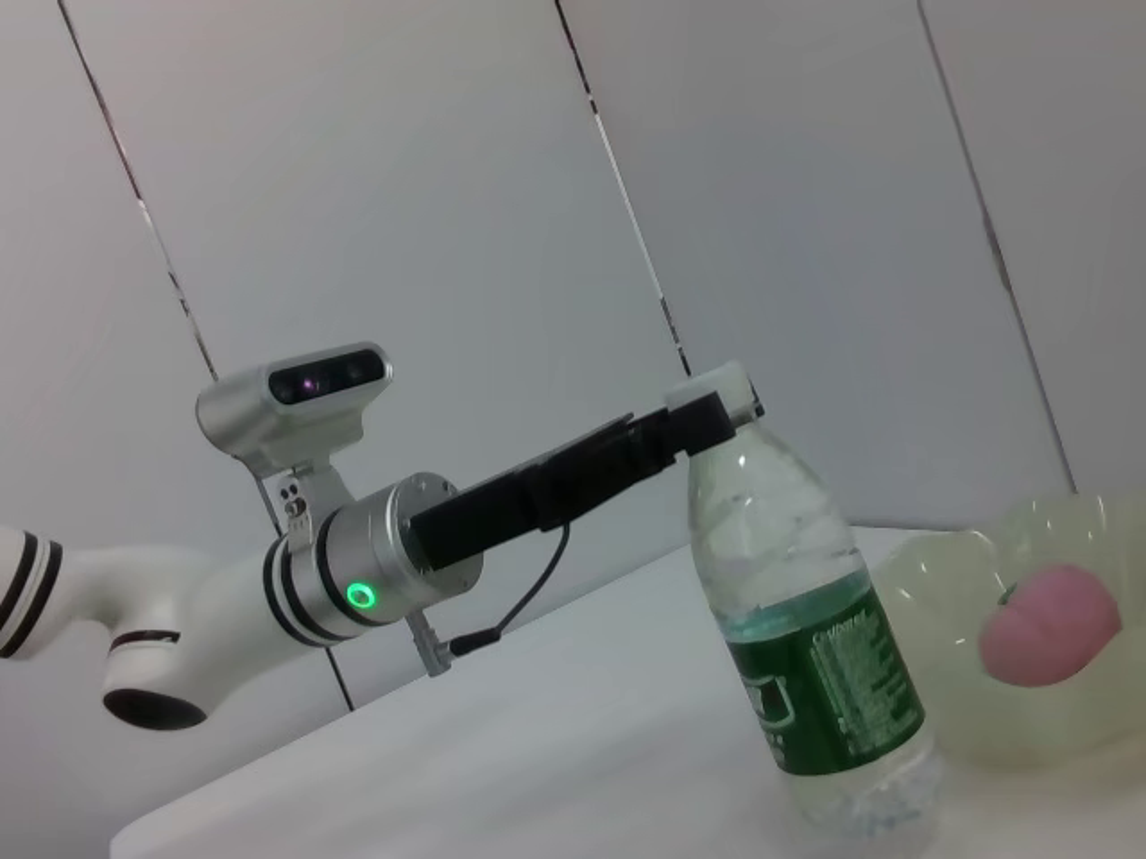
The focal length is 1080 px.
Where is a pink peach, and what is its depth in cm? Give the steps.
Pixel: (1048, 629)
Endpoints: (997, 679), (1099, 578)
Span in pixels = √((1099 − 997)² + (679 − 578)²) = 144 px
Actual span ≈ 6.6 cm
Distance = focal length × actual span ÷ span in pixels = 1080 × 6.6 ÷ 144 = 49.5 cm
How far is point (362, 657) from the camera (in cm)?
91.8
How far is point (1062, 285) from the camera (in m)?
0.632
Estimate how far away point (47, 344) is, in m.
0.847
